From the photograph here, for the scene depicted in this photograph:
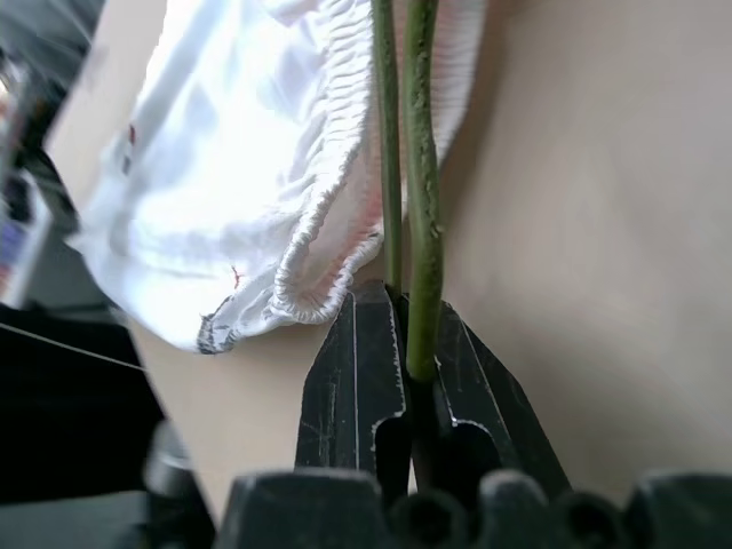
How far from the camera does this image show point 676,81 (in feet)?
0.33

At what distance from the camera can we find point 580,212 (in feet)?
0.35

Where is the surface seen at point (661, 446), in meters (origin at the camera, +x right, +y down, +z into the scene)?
(0.058, 0.034, 0.086)

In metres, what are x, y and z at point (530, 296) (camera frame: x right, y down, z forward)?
(0.041, 0.006, 0.109)

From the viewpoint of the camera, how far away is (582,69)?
11.4 centimetres

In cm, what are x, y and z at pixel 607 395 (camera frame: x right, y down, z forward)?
(5.1, 2.6, 9.3)

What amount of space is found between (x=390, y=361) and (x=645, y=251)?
67mm

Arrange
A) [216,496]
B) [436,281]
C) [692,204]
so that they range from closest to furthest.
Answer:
[436,281]
[692,204]
[216,496]

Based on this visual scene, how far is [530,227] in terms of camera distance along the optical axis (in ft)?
0.37

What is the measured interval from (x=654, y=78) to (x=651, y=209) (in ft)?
0.11

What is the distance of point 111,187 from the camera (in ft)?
0.98

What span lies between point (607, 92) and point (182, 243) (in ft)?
0.53

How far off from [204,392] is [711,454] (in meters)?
0.17

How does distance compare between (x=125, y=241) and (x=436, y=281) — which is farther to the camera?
(x=125, y=241)

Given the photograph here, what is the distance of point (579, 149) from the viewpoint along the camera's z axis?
110 millimetres

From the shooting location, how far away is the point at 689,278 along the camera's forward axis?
9.0cm

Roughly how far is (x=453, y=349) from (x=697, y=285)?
5.7 cm

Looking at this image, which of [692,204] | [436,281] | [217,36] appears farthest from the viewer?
[217,36]

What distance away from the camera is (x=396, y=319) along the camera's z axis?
0.242 feet

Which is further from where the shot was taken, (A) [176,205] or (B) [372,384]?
(A) [176,205]

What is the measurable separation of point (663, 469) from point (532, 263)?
50 millimetres

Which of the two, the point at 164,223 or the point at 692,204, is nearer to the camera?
the point at 692,204

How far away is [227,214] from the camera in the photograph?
0.18m
